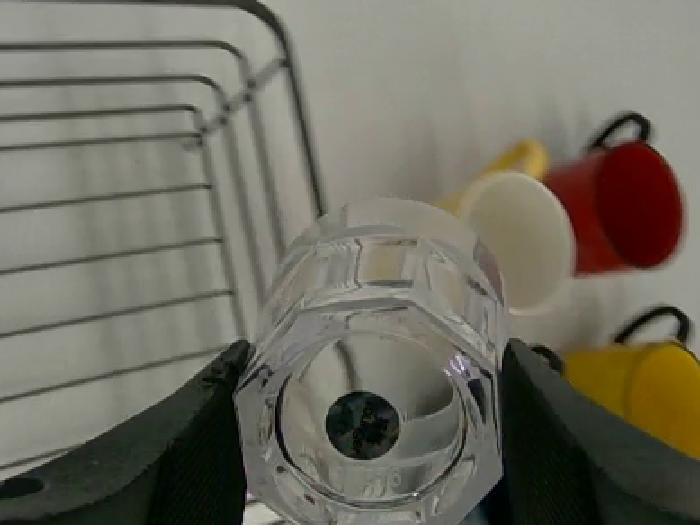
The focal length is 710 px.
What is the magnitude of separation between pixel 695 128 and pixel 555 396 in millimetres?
619

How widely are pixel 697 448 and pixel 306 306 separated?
0.430 m

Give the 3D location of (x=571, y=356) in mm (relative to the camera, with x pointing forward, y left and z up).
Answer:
(504, -161, -68)

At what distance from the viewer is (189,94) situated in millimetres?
422

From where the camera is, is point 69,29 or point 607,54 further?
point 607,54

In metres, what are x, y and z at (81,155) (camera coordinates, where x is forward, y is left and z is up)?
(0.386, 0.144, 0.058)

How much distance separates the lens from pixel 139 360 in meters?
0.384

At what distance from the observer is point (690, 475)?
0.075m

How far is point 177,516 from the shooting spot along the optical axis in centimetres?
9.4

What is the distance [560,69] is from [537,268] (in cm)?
22.9

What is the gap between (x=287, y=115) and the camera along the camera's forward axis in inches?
17.67

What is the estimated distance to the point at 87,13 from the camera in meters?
0.401

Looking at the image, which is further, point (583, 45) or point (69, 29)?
point (583, 45)

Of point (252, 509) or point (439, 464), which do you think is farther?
point (252, 509)

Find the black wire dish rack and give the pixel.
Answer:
(15,222)

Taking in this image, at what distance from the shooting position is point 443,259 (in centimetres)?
14.5

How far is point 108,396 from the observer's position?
374mm

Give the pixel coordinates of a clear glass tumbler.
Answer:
(376,277)

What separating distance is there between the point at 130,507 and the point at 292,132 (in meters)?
0.387
